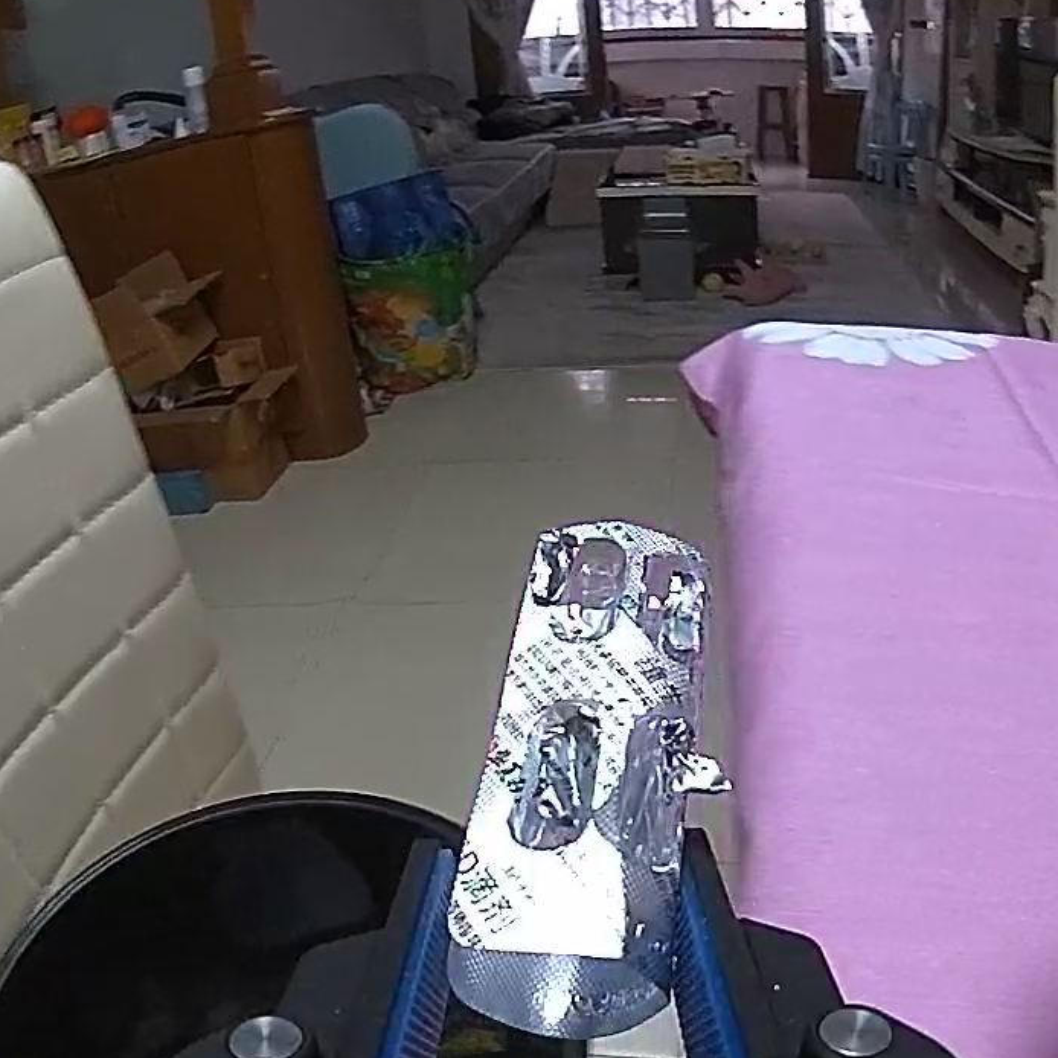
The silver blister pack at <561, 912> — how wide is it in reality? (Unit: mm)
25 millimetres
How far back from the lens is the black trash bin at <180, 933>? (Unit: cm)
35.4 centimetres
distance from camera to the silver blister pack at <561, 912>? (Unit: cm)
9.9 centimetres
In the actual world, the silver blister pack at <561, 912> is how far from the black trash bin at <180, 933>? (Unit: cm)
31.6 centimetres
